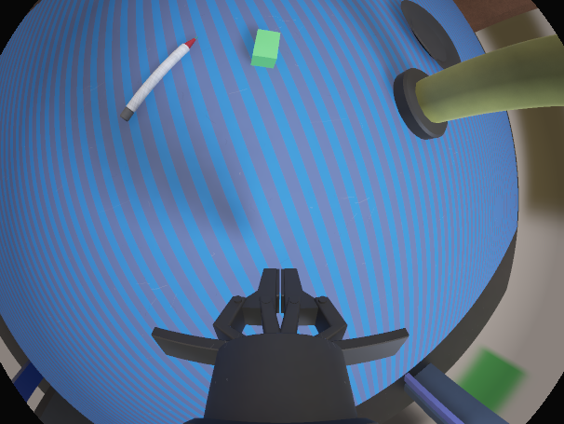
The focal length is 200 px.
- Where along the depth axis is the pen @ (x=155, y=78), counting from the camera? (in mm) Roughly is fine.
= 115
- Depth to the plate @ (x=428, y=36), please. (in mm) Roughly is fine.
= 177
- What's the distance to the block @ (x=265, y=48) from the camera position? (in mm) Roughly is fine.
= 125
